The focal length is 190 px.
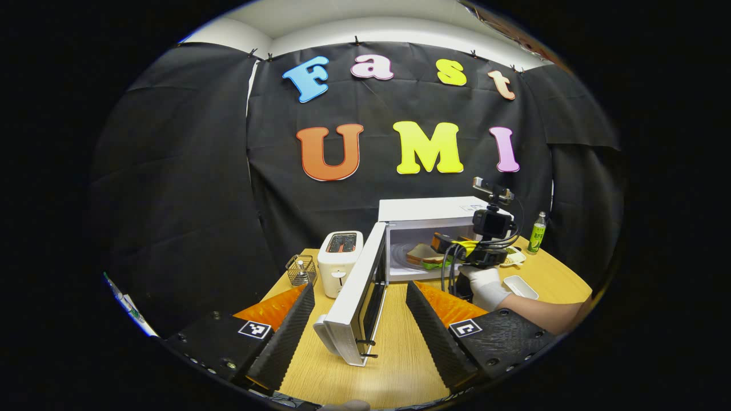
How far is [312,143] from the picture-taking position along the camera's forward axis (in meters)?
0.76

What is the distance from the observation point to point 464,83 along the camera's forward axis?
2.202 feet

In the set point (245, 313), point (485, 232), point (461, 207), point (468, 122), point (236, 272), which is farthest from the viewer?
point (468, 122)

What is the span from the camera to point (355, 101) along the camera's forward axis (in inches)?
28.91

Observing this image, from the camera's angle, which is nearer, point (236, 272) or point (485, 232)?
point (485, 232)

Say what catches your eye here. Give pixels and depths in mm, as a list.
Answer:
- door [356, 302]: 175 mm

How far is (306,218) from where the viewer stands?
0.82m

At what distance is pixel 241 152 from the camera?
2.173 feet

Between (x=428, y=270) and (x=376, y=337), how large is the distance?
284 millimetres

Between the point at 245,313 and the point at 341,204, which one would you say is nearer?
the point at 245,313

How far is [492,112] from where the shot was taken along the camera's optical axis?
686mm

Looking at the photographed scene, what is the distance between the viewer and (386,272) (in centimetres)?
49.5

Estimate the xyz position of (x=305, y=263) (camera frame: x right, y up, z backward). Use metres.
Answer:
(-0.175, -0.189, -0.510)

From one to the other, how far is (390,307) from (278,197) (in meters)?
0.70

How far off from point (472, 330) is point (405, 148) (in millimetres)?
843

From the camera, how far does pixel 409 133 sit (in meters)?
0.78

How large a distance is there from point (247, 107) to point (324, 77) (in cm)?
42.6

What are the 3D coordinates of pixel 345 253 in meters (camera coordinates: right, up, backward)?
(-0.046, -0.131, -0.449)
